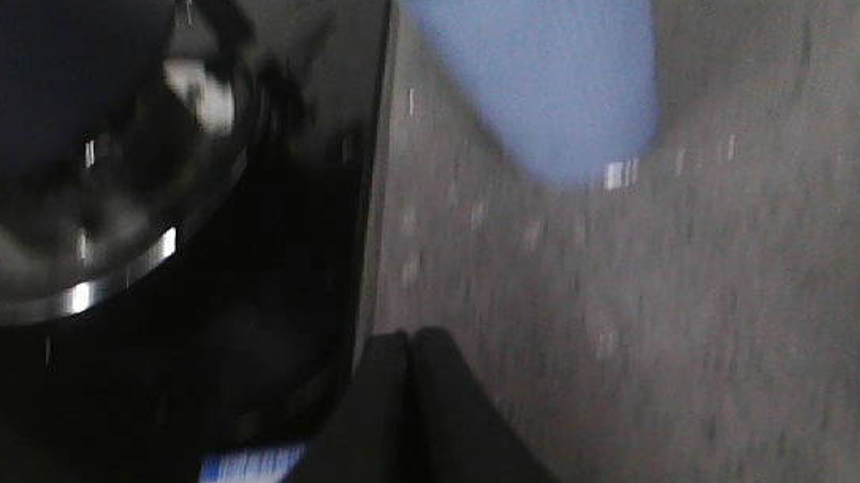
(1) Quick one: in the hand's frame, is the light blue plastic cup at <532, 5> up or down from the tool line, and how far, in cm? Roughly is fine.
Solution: up 4
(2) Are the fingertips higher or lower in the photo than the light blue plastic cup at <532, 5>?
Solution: lower
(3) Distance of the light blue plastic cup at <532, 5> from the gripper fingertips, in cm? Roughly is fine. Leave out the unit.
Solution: 12
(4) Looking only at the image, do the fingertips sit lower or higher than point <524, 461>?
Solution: higher
